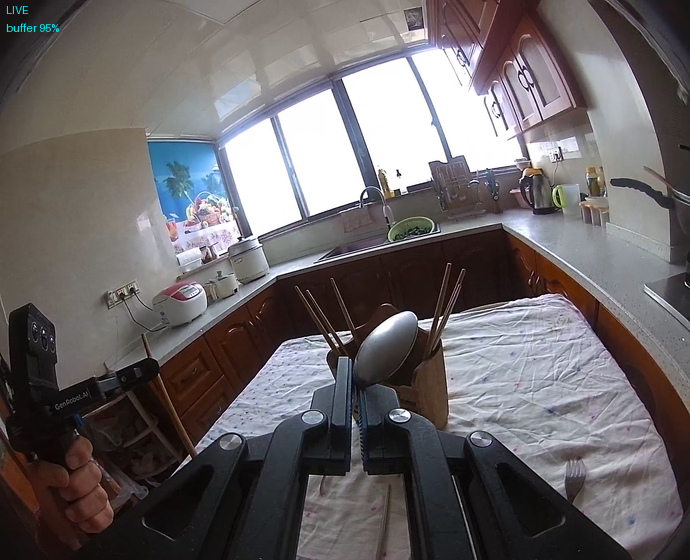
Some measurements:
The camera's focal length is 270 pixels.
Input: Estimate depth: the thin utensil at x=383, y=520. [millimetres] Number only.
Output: 221
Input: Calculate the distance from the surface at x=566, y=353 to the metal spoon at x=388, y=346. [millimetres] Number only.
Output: 442
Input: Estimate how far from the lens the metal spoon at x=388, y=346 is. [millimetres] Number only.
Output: 104
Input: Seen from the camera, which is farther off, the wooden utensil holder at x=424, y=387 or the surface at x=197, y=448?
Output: surface at x=197, y=448
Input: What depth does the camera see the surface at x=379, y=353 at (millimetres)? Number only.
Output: 103
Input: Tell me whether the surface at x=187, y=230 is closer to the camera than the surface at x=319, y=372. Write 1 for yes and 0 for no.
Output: 0
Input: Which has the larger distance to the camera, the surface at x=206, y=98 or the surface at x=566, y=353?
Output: surface at x=206, y=98
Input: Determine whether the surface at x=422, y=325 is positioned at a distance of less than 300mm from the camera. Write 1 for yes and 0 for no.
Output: 0
